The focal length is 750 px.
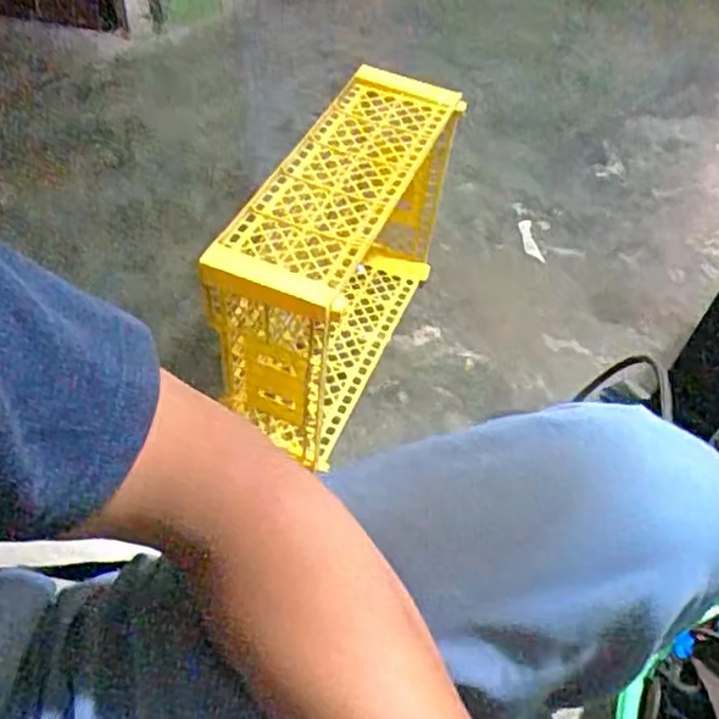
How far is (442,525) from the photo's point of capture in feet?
1.262

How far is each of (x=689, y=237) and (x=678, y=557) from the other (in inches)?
45.61

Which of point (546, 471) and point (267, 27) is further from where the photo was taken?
point (267, 27)

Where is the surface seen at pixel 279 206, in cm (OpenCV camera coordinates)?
(-8.3, -15.8, 77.2)

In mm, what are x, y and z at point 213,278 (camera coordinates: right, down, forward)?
(-139, -77, 709)

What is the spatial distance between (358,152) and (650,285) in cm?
67.7

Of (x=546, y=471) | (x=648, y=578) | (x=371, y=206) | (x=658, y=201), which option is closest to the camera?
(x=648, y=578)

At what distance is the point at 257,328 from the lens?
29.77 inches

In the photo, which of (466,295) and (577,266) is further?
(466,295)

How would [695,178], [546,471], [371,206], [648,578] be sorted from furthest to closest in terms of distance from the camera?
[695,178], [371,206], [546,471], [648,578]

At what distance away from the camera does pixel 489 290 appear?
1384mm

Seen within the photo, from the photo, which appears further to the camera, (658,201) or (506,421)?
(658,201)

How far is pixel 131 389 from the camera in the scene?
289mm

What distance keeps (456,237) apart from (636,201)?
1.123 ft

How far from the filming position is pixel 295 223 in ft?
2.485

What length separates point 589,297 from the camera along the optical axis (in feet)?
4.127

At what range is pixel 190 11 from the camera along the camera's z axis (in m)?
1.466

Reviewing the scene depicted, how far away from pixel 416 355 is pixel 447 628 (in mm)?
710

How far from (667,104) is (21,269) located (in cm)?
181.5

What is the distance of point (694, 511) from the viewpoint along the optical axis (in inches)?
13.91

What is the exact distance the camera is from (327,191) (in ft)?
2.607

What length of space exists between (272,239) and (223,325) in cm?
10.7

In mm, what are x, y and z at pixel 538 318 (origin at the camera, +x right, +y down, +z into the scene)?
(321, -73, 1341)
